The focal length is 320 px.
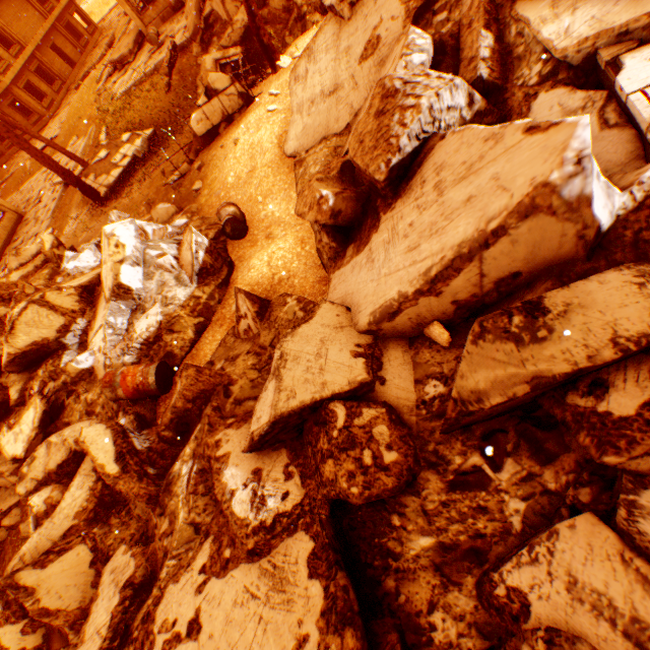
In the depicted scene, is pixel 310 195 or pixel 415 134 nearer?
pixel 415 134

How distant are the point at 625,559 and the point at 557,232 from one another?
2.02 metres

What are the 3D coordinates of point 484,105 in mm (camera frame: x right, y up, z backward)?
(1880, 2585, -3820)

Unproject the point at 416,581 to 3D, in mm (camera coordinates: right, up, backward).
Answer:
(722, -2014, -2553)

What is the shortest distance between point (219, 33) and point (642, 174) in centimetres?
1623

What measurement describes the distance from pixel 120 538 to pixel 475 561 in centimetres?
421

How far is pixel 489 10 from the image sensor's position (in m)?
4.38

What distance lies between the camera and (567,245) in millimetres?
2367

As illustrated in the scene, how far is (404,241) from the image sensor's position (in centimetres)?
343

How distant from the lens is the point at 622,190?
7.97ft

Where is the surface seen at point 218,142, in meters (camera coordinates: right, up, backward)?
(-3.06, 5.26, -9.38)

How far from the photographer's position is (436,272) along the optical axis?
2844 millimetres

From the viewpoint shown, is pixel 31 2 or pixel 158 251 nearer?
pixel 158 251

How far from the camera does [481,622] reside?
2.30 meters

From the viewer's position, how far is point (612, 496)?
2188 mm

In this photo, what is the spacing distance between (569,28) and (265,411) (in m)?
5.30

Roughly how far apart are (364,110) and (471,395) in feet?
17.2

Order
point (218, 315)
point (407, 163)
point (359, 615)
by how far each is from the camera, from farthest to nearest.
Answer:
point (218, 315) > point (407, 163) > point (359, 615)

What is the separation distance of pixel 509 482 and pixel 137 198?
13678 millimetres

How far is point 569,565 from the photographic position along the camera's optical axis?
191 centimetres

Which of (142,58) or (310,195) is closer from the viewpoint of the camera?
(310,195)

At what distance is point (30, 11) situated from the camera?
29078 mm

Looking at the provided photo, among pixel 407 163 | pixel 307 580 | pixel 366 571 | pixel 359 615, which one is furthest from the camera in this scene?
pixel 407 163
